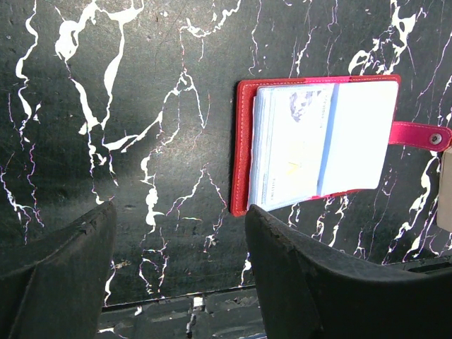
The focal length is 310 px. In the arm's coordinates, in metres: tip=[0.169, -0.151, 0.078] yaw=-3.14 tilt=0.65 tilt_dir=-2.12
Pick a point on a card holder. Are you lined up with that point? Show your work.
Card holder: at (432, 138)
Going straight down, the gripper lands at: (144, 168)
Gap right in the picture ≈ 0.245 m
Gap up in the picture ≈ 0.010 m
Picture right, in the arm's axes = (cos(yaw), sin(yaw)) = (cos(-3.14), sin(-3.14)) = (-1.000, -0.002)
Picture up, in the arm's axes = (-sin(yaw), cos(yaw)) = (0.002, -1.000)
Move = gap right × picture right + gap up × picture up = 0.245 × (-1.000, -0.002) + 0.010 × (0.002, -1.000) = (-0.245, -0.010) m
New position = tip + move = (0.169, -0.151) + (-0.245, -0.010) = (-0.076, -0.161) m
Length of the move = √((-0.245)² + (-0.010)²) = 0.245 m
Lined up (within 0.02 m)? 0.245 ≥ 0.02, so no
